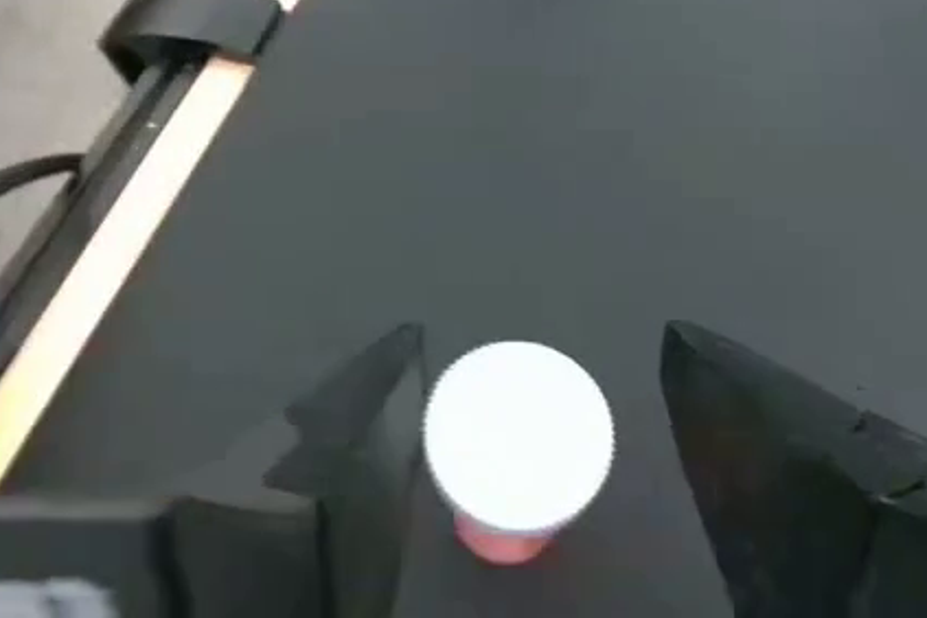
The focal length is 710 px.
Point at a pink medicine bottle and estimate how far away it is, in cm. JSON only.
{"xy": [520, 450], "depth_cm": 9.5}
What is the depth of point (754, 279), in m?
0.17
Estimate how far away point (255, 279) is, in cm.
18.5
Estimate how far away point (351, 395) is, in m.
0.08
